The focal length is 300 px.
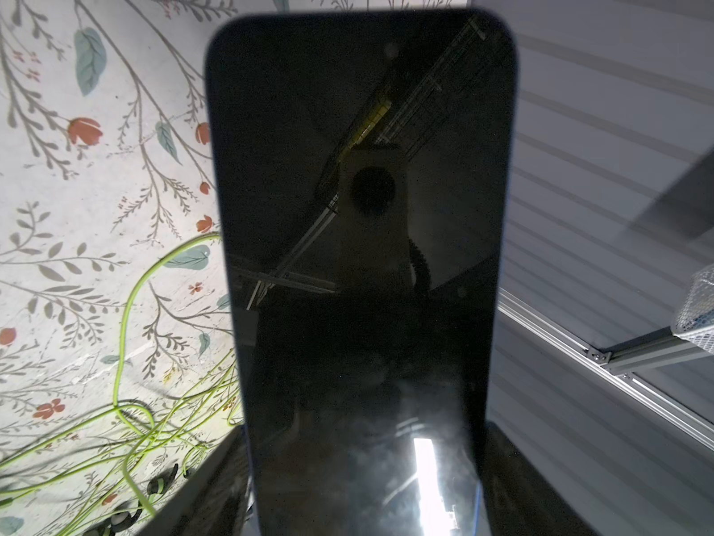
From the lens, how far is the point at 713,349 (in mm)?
304

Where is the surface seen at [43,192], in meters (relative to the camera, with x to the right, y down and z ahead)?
(-0.135, -0.030, 0.131)

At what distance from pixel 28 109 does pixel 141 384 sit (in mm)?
185

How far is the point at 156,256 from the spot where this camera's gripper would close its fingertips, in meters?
0.164

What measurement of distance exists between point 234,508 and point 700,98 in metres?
0.462

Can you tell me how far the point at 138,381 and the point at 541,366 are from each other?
0.774 m

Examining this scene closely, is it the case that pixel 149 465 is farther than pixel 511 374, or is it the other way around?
pixel 511 374

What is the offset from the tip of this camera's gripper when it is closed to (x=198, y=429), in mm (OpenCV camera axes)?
(-171, 111, 228)

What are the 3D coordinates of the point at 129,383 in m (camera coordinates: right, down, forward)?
(-0.165, 0.078, 0.220)

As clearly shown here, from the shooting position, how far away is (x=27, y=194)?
12.8 centimetres

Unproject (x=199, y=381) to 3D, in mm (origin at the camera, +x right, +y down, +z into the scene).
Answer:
(-147, 99, 283)

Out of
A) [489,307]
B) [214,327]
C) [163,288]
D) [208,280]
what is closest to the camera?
[489,307]

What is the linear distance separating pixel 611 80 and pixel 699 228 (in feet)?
0.679

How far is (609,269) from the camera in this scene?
0.488 m

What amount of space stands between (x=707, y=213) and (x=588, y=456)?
1.682 ft

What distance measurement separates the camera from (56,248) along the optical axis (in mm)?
145

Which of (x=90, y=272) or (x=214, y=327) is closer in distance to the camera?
(x=90, y=272)

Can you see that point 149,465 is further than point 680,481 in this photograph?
No

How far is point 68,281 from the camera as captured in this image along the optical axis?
6.15 inches

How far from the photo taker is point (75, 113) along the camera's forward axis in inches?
4.96

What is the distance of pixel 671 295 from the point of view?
445 millimetres

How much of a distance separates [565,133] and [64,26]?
1.553ft

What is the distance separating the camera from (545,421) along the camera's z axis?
65.4 centimetres

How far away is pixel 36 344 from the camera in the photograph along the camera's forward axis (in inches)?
6.29

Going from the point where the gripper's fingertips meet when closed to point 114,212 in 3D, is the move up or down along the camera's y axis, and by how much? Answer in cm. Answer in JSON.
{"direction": "up", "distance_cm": 7.7}

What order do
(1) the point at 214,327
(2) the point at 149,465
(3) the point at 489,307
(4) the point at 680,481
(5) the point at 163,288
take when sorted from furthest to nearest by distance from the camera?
(4) the point at 680,481, (2) the point at 149,465, (1) the point at 214,327, (5) the point at 163,288, (3) the point at 489,307

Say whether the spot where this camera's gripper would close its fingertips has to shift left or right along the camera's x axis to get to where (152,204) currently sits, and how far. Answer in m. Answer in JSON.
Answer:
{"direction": "left", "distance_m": 0.115}
